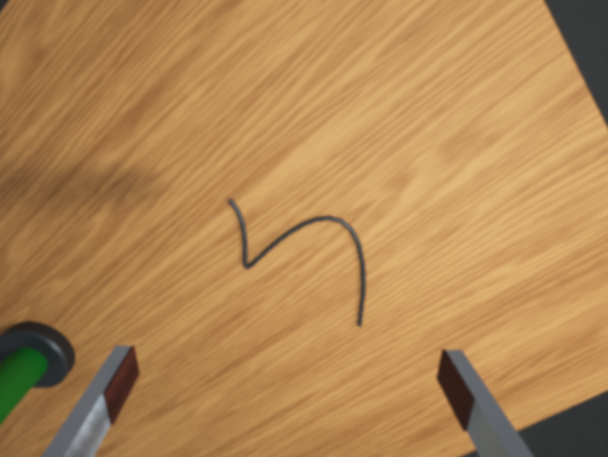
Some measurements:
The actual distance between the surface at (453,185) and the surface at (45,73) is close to thirty-nine centimetres.
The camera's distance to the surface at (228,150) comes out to thirty-five centimetres.
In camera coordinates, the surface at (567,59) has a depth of thirty-three centimetres.
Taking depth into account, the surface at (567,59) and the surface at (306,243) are twenty-seven centimetres apart.
